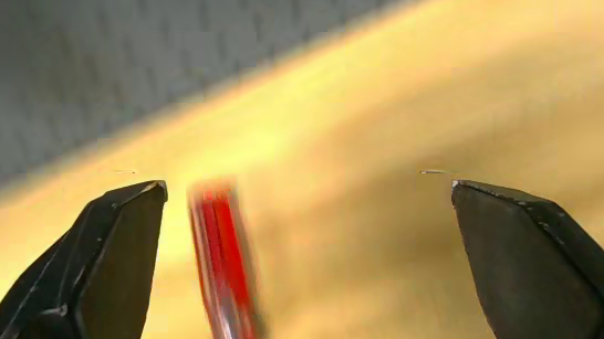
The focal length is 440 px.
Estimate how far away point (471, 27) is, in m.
0.24
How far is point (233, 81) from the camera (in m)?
0.29
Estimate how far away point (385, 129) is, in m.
0.23
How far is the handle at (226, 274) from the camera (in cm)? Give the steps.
Actual size ≈ 2.6 cm
Endpoints: (199, 279), (252, 270)
Size in the image = √((252 - 199)² + (279 - 270)²) = 54 px
Distance from the camera = focal length × actual size / size in the image = 440 × 2.6 / 54 = 21.2 cm
